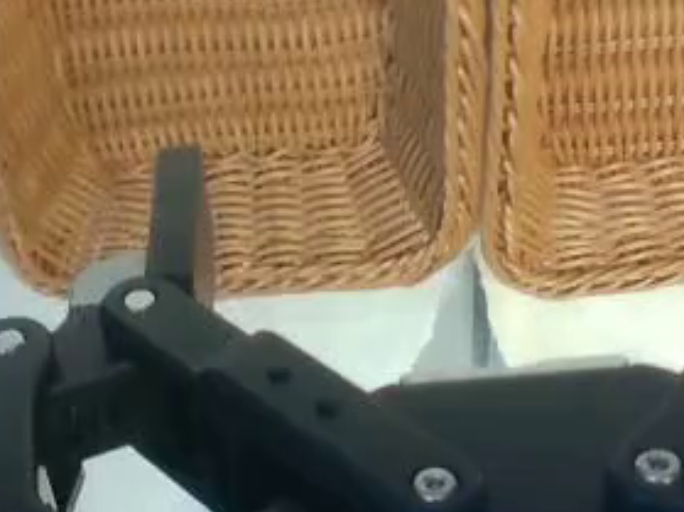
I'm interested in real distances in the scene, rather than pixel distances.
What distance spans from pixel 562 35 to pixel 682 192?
91mm

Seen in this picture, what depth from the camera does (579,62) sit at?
628 mm

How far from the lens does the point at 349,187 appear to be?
0.65 m

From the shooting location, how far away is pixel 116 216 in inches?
25.43

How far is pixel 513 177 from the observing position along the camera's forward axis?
0.60 metres

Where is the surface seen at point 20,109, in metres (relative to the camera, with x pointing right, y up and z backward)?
(-0.128, 0.058, -0.595)

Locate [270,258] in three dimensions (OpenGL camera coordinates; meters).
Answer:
(-0.030, -0.001, -0.629)

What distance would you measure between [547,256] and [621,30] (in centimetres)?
9.7

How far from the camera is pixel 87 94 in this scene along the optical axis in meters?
0.63

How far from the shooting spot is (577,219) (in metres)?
0.65

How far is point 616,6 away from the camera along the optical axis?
61.0 centimetres

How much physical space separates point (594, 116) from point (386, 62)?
0.307ft

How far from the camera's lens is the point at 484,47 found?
56.3 cm

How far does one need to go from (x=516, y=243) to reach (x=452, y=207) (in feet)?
0.13

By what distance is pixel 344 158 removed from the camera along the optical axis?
2.143 feet

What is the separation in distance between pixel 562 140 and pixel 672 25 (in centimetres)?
6.8

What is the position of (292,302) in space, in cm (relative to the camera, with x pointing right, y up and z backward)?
(-2.4, -2.2, -71.7)
